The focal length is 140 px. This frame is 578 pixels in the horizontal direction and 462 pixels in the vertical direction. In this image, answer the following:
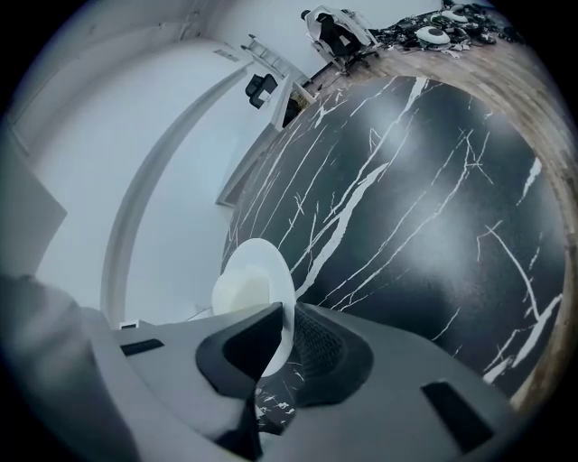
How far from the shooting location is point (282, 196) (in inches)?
11.44

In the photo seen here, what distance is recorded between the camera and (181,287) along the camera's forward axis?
0.898 m

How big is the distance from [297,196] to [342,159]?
101 millimetres

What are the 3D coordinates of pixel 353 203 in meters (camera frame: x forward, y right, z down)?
(0.154, 0.077, -0.038)

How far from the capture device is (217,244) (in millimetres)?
1169

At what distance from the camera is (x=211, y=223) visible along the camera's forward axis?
116.2cm

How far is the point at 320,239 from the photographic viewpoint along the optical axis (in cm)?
18.1

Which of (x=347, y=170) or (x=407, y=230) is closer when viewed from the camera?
(x=407, y=230)

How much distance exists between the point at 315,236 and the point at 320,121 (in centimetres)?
27.6

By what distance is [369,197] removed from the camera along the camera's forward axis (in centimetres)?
13.8

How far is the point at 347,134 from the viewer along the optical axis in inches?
7.30

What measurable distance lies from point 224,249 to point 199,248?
0.697m

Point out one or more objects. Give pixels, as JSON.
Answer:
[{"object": "plate", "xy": [263, 275]}]

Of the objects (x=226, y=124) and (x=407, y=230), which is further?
(x=226, y=124)

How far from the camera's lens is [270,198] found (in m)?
0.334

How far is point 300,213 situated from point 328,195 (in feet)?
0.189

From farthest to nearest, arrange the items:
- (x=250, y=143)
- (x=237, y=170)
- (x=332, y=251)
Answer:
(x=237, y=170) > (x=250, y=143) > (x=332, y=251)

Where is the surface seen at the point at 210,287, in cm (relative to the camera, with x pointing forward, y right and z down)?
(106.2, -69.6, 46.6)
